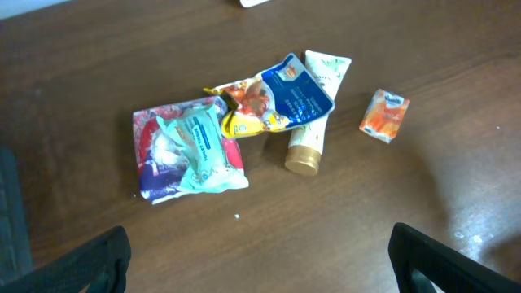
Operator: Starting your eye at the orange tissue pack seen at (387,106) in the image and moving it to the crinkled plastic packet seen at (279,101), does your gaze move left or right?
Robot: Left
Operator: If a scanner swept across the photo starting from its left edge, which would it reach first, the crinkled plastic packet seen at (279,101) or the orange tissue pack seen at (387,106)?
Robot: The crinkled plastic packet
